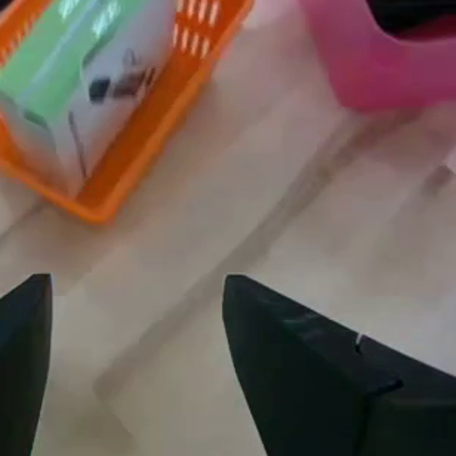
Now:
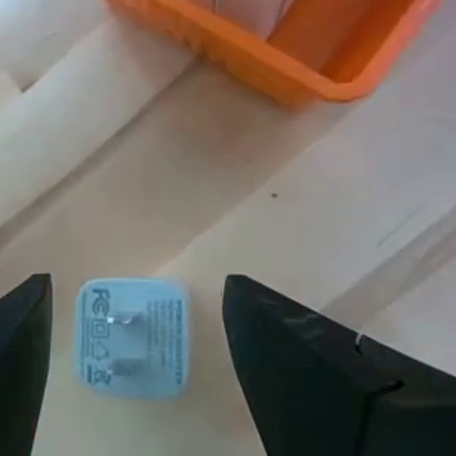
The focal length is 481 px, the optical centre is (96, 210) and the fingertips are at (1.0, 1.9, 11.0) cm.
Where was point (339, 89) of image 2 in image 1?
[95, 214]
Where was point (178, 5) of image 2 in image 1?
[18, 174]
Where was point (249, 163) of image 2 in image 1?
[75, 263]
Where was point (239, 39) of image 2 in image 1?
[44, 188]
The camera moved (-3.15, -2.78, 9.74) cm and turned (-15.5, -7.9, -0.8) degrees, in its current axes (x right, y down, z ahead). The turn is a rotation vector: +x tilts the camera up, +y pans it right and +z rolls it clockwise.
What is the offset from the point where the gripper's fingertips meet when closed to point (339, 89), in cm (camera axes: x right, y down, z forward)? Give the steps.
Same point in image 1: (95, 214)
Lens distortion: small
With the camera's turn undone = (95, 214) rotated by (15.5, 7.9, 0.8) degrees = (164, 81)
Shift in x = 164 - 339 = -175 px
Pixels from centre = 164 - 96 = 68 px
Depth = (focal length · move right - pixels from centre · move ahead) / shift = (481 · (-3.15) - 68 · 9.74) / (-175) = (-1515.15 - 662.32) / (-175) = -2177.47 / (-175) = 12.4 cm
Right of the camera = (x - centre x) · depth / focal length = (339 - 96) · 12.4 / 481 = 6.3 cm
Down from the camera = (y - centre y) · depth / focal length = (89 - 210) · 12.4 / 481 = -3.1 cm
Offset = (right, down, depth) - fingertips = (6.3, -3.1, 12.4) - (1.0, 1.9, 11.0) = (5.3, -5.0, 1.4) cm
Between the fingers? no
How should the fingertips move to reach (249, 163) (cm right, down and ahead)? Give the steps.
Same point in image 1: (75, 263)
Lens distortion: small
With the camera's turn undone = (75, 263) rotated by (15.5, 7.9, 0.8) degrees = (142, 132)
Shift in x = 142 - 249 = -107 px
Pixels from centre = 142 - 96 = 46 px
Depth = (focal length · move right - pixels from centre · move ahead) / shift = (481 · (-3.15) - 46 · 9.74) / (-107) = (-1515.15 - 448.04) / (-107) = -1963.19 / (-107) = 18.3 cm
Right of the camera = (x - centre x) · depth / focal length = (249 - 96) · 18.3 / 481 = 5.8 cm
Down from the camera = (y - centre y) · depth / focal length = (163 - 210) · 18.3 / 481 = -1.8 cm
Offset = (right, down, depth) - fingertips = (5.8, -1.8, 18.3) - (1.0, 1.9, 11.0) = (4.8, -3.7, 7.3) cm
Between the fingers? no
